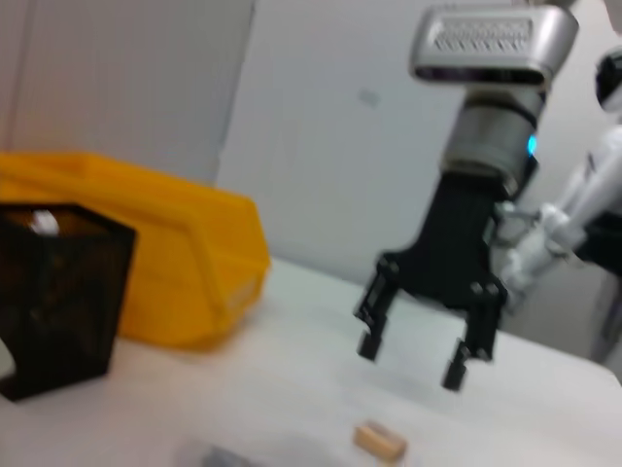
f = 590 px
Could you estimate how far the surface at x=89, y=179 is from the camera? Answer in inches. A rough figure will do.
24
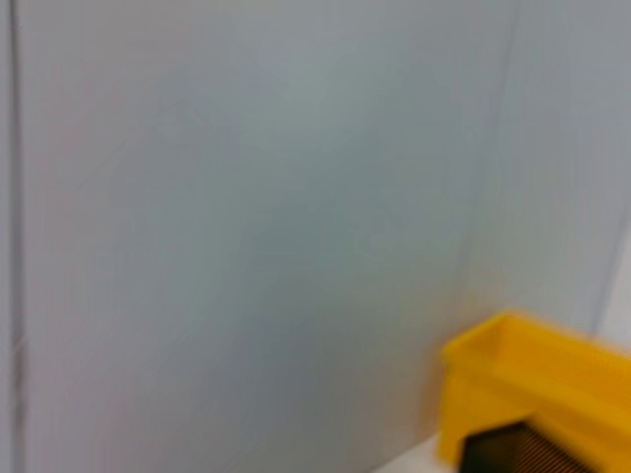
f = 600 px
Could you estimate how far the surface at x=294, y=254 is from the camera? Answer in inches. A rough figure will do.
17
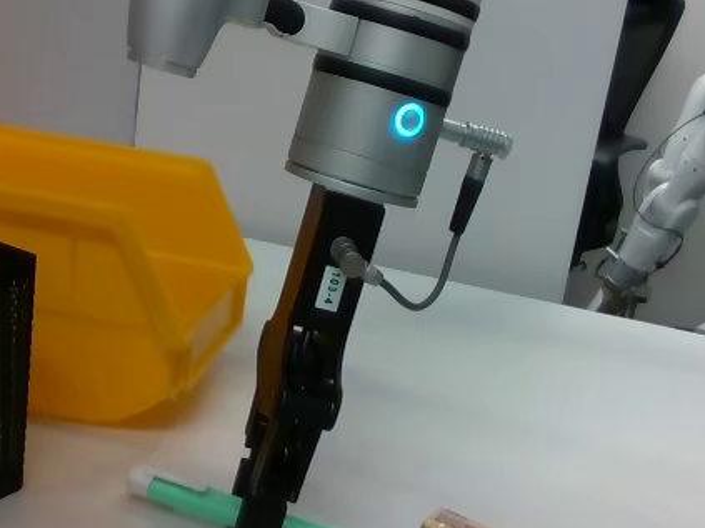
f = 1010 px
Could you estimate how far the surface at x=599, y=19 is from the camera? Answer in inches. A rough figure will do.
32
